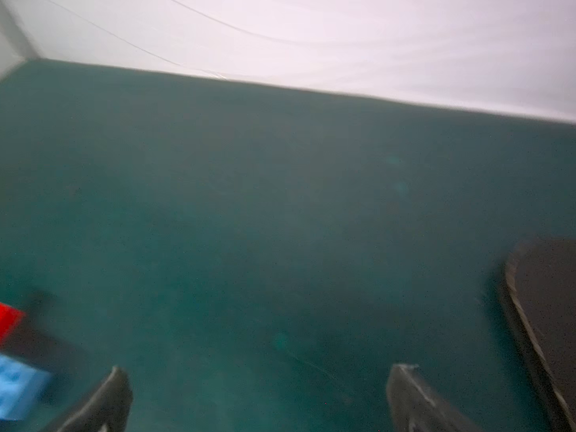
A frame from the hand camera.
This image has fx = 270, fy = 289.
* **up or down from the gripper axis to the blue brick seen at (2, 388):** down
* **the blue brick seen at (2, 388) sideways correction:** left 194 mm
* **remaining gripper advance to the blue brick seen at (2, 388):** 72 mm
